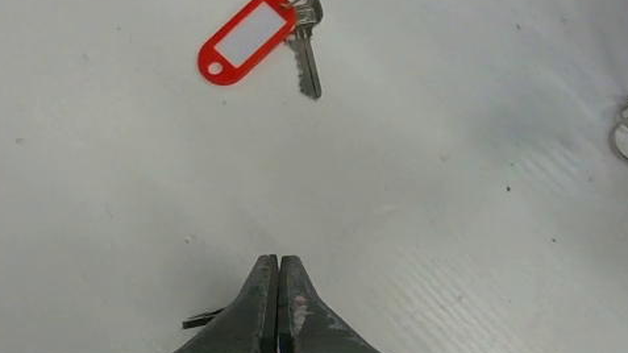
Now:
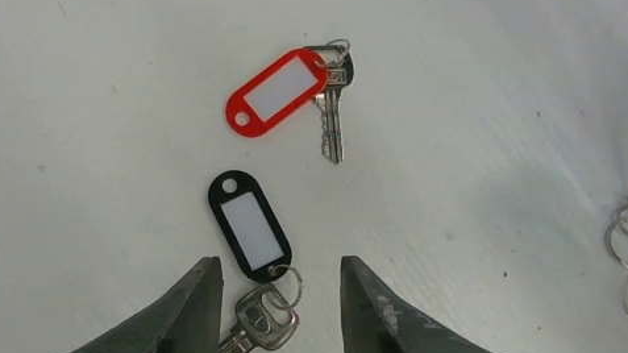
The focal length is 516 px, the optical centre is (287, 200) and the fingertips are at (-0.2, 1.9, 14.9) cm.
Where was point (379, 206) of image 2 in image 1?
[366, 135]
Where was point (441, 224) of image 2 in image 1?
[433, 147]
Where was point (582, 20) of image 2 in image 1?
out of view
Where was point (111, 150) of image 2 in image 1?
[88, 116]
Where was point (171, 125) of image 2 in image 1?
[146, 84]
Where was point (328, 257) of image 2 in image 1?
[319, 191]
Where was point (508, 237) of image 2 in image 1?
[506, 151]
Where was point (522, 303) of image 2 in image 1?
[530, 216]
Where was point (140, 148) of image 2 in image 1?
[117, 110]
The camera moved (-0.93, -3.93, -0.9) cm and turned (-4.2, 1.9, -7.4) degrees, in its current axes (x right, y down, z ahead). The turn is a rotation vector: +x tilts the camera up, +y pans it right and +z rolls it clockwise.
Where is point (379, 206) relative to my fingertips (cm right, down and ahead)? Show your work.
In image 1: (366, 135)
Lens distortion: small
Without the rotation = (366, 135) rotated by (4.2, -1.9, 7.4) degrees = (360, 106)
Disparity in y = 106 − 206 = -100 px
Pixels from centre = 106 − 200 = -94 px
Depth = (focal length × move down − pixels from centre × move ahead) / disparity = (516 × (-3.93) − (-94) × (-0.9)) / (-100) = (-2027.88 − 84.6) / (-100) = -2112.48 / (-100) = 21.1 cm
Right of the camera = (x − centre x) × depth / focal length = (379 − 287) × 21.1 / 516 = 3.8 cm
Down from the camera = (y − centre y) × depth / focal length = (206 − 200) × 21.1 / 516 = 0.2 cm
Offset = (right, down, depth) − fingertips = (3.8, 0.2, 21.1) − (-0.2, 1.9, 14.9) = (4.0, -1.7, 6.2) cm
Between the fingers? no
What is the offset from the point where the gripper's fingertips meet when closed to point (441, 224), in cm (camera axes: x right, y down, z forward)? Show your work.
In image 1: (433, 147)
Lens distortion: small
Without the rotation = (433, 147) rotated by (4.2, -1.9, 7.4) degrees = (424, 127)
Disparity in y = 127 − 224 = -97 px
Pixels from centre = 127 − 200 = -73 px
Depth = (focal length × move down − pixels from centre × move ahead) / disparity = (516 × (-3.93) − (-73) × (-0.9)) / (-97) = (-2027.88 − 65.7) / (-97) = -2093.58 / (-97) = 21.6 cm
Right of the camera = (x − centre x) × depth / focal length = (441 − 287) × 21.6 / 516 = 6.4 cm
Down from the camera = (y − centre y) × depth / focal length = (224 − 200) × 21.6 / 516 = 1.0 cm
Offset = (right, down, depth) − fingertips = (6.4, 1.0, 21.6) − (-0.2, 1.9, 14.9) = (6.6, -0.9, 6.7) cm
Between the fingers? no
